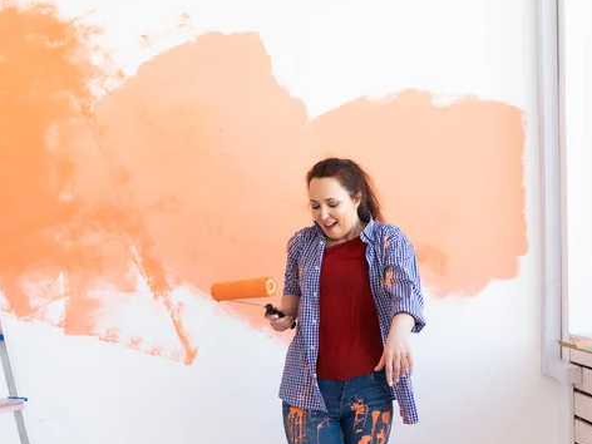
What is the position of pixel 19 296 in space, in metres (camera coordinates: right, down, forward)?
(-0.86, 0.23, 2.56)

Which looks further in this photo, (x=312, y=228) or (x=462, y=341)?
(x=462, y=341)

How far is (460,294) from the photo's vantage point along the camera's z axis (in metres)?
2.79

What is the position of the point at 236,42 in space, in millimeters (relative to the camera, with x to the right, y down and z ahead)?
(-197, -594, 2711)

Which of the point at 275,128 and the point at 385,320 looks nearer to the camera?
the point at 385,320

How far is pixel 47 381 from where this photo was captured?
2555 millimetres

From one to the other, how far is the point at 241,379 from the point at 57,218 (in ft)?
2.57

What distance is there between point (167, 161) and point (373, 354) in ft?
3.32

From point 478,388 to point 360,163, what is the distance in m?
0.86

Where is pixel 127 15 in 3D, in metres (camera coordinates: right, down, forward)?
(-0.54, -0.66, 2.65)

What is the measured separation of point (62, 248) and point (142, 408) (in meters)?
0.57

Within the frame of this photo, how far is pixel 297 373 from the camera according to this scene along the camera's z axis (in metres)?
2.07

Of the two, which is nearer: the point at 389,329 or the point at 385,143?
the point at 389,329

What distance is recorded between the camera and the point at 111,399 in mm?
2596

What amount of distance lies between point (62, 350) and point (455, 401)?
4.28 ft

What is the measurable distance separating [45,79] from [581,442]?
82.6 inches

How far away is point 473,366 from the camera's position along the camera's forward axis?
9.11 ft

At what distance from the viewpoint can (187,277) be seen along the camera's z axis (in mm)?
2661

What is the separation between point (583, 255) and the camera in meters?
2.78

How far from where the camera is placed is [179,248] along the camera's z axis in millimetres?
2663

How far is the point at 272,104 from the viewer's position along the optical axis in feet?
8.93
